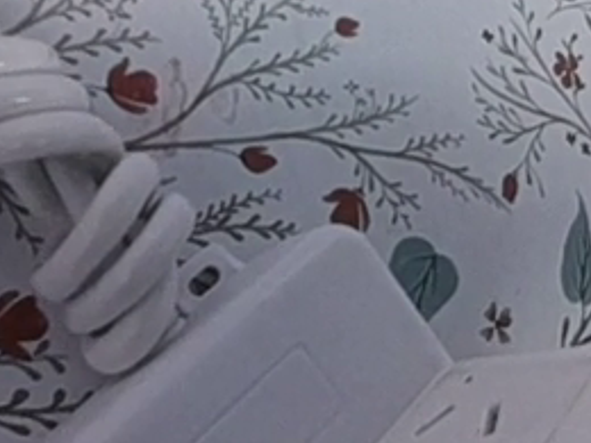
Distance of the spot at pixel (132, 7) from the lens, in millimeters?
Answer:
Relative to the camera, the spot at pixel (132, 7) sits at a depth of 161 mm.
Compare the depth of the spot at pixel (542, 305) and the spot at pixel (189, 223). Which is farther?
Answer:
Of the spot at pixel (542, 305) and the spot at pixel (189, 223), the more remote from the camera is the spot at pixel (542, 305).
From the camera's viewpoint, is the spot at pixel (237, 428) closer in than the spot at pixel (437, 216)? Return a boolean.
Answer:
true
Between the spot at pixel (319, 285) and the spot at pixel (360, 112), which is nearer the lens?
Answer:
In the comparison between the spot at pixel (360, 112) and the spot at pixel (319, 285), the closer to the camera is the spot at pixel (319, 285).
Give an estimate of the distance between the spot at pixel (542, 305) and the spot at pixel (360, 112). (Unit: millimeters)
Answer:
Measured in 3D, the distance from the spot at pixel (542, 305) to the spot at pixel (360, 112) is 71 mm.
